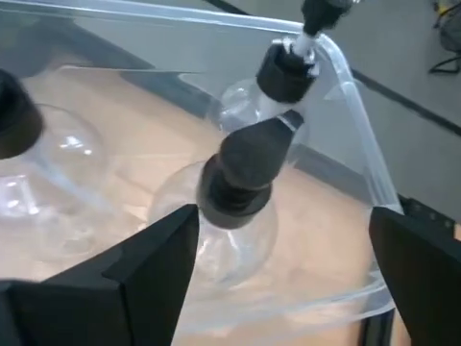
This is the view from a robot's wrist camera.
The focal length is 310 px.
Move the end effector until it points at the black pump cap near (241, 169) — how far in each direction, sideways and vertical, in cm?
left 1.6 centimetres / up 1.4 centimetres
How far does the TCP still need to travel forward to reach the level of the black pump cap near (241, 169), in cm?
1.7 centimetres
